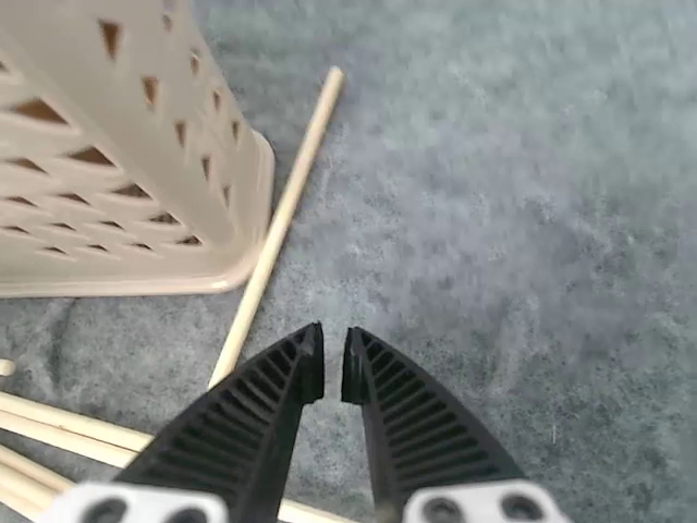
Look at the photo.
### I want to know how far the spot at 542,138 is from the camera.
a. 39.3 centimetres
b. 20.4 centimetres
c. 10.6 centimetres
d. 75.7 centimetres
b

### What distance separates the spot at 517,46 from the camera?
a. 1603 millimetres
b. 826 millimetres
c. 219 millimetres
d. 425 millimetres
c

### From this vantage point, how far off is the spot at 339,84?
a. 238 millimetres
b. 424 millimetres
a

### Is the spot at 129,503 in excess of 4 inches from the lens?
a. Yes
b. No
b

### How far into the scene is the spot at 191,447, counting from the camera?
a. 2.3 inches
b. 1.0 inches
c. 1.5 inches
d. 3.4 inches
d

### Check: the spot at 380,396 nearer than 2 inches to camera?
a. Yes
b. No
b

